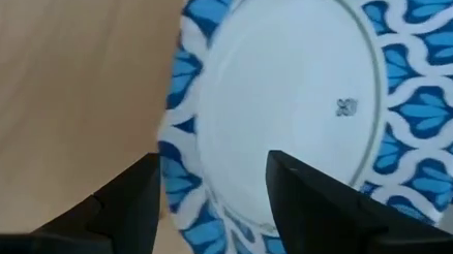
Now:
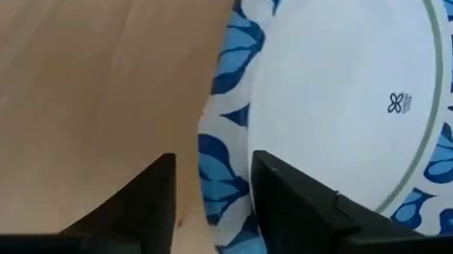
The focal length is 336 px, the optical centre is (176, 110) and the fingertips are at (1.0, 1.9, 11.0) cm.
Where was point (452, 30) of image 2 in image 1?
[381, 43]
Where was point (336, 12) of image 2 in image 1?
[278, 35]
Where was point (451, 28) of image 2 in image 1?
[380, 41]
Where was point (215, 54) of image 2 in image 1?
[168, 77]
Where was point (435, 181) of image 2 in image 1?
[382, 173]
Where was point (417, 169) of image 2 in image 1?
[367, 164]
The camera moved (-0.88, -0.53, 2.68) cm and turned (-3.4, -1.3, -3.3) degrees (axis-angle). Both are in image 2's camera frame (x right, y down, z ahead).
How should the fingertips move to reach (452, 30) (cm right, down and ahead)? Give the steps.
In image 1: (381, 43)
Lens distortion: small
With the camera's turn undone = (381, 43) rotated by (3.4, 1.3, 3.3) degrees = (399, 33)
Disparity in x = 399 - 452 = -53 px
Pixels from centre = 399 - 176 = 223 px
Depth = (focal length · move right - pixels from centre · move ahead) / disparity = (336 · (-0.88) - 223 · 2.68) / (-53) = (-295.68 - 597.64) / (-53) = -893.32 / (-53) = 16.9 cm
Right of the camera ≈ 14.1 cm
Down from the camera ≈ -4.1 cm
Offset = (right, down, depth) - fingertips = (14.1, -4.1, 16.9) - (1.0, 1.9, 11.0) = (13.1, -6.0, 5.9) cm
Between the fingers? no
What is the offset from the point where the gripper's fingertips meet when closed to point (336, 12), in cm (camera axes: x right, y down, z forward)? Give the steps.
In image 1: (278, 35)
Lens distortion: small
With the camera's turn undone = (278, 35) rotated by (3.4, 1.3, 3.3) degrees = (293, 20)
Disparity in x = 293 - 336 = -43 px
Pixels from centre = 293 - 176 = 117 px
Depth = (focal length · move right - pixels from centre · move ahead) / disparity = (336 · (-0.88) - 117 · 2.68) / (-43) = (-295.68 - 313.56) / (-43) = -609.24 / (-43) = 14.2 cm
Right of the camera = (x - centre x) · depth / focal length = (336 - 176) · 14.2 / 336 = 6.8 cm
Down from the camera = (y - centre y) · depth / focal length = (12 - 110) · 14.2 / 336 = -4.1 cm
Offset = (right, down, depth) - fingertips = (6.8, -4.1, 14.2) - (1.0, 1.9, 11.0) = (5.8, -6.0, 3.2) cm
Between the fingers? no
